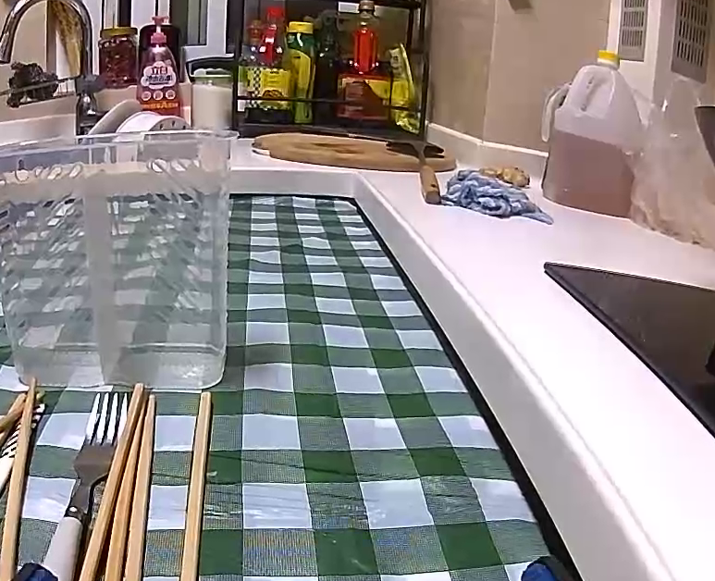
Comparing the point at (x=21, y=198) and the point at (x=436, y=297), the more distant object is the point at (x=436, y=297).
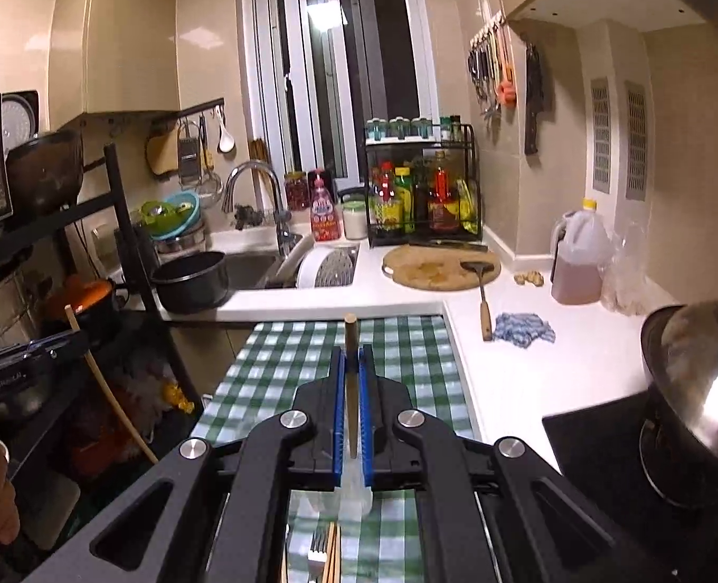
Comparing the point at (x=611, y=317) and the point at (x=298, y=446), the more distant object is the point at (x=611, y=317).
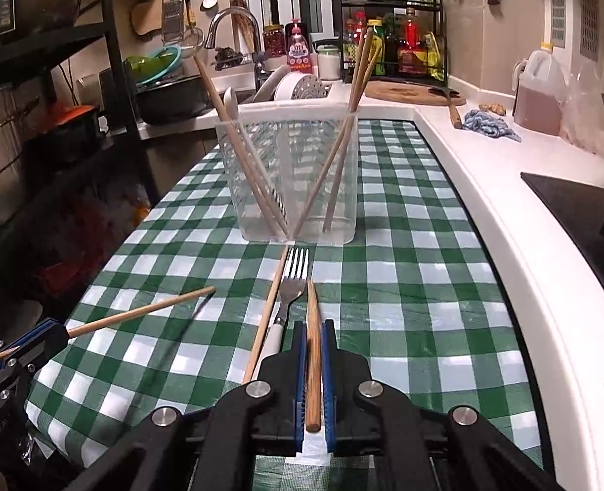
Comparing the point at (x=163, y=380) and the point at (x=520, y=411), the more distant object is the point at (x=163, y=380).
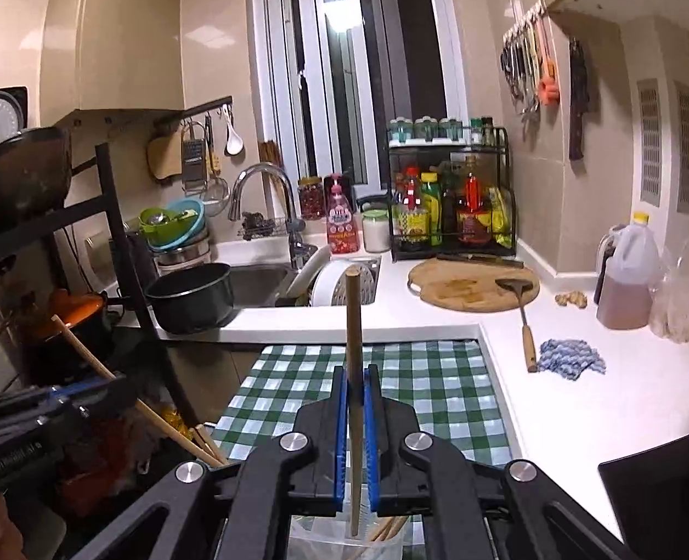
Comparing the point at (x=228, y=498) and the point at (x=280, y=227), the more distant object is the point at (x=280, y=227).
